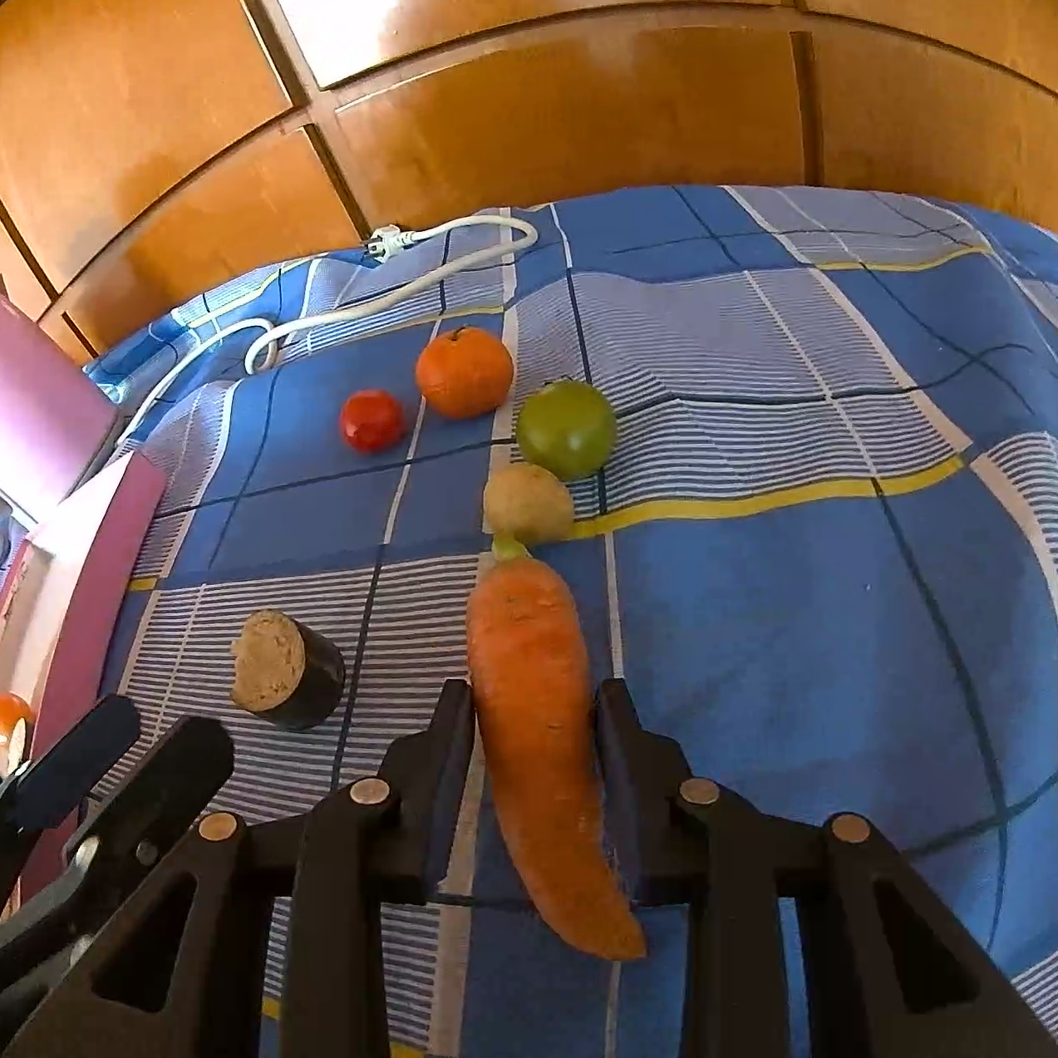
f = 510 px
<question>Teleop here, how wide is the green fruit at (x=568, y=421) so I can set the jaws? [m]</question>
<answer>Approx. 0.032 m.</answer>
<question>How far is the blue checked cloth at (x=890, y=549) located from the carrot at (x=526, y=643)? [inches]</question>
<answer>Approx. 4.3 in.</answer>
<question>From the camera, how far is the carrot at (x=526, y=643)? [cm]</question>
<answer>Approx. 11.4 cm.</answer>
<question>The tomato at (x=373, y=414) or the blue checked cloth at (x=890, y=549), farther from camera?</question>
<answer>The tomato.</answer>
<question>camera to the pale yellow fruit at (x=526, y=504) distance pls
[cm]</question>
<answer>Approx. 14.8 cm.</answer>
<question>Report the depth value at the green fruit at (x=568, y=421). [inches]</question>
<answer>Approx. 6.1 in.</answer>
